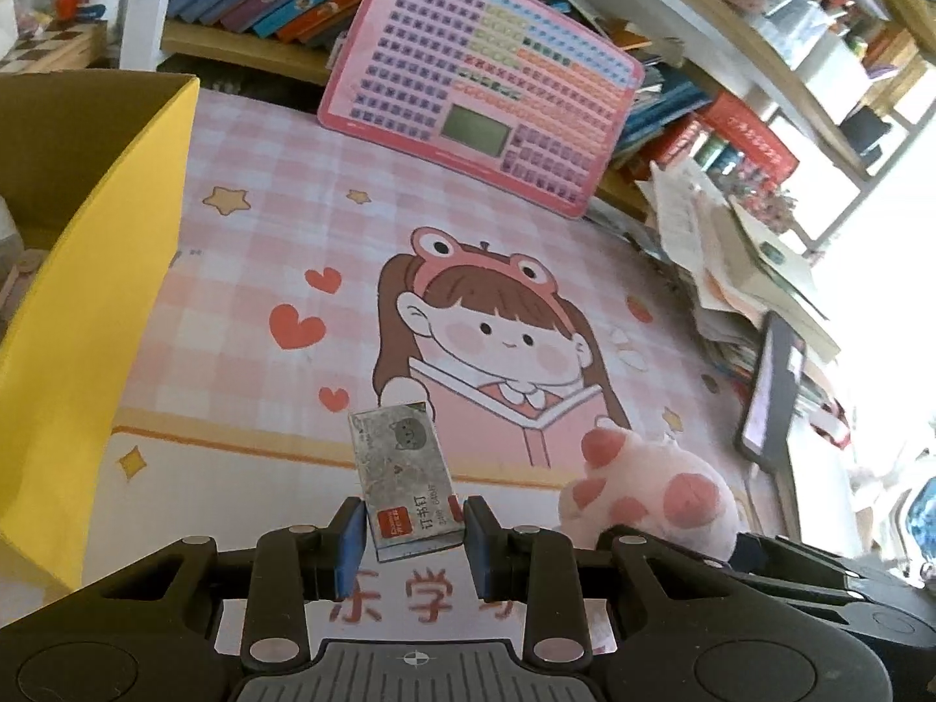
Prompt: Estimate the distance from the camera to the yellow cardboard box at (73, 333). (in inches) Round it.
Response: about 5 inches

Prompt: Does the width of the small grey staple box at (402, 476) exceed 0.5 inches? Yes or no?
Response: yes

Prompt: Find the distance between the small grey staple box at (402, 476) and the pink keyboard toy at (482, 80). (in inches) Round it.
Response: about 17 inches

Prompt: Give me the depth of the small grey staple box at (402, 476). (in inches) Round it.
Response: about 6 inches

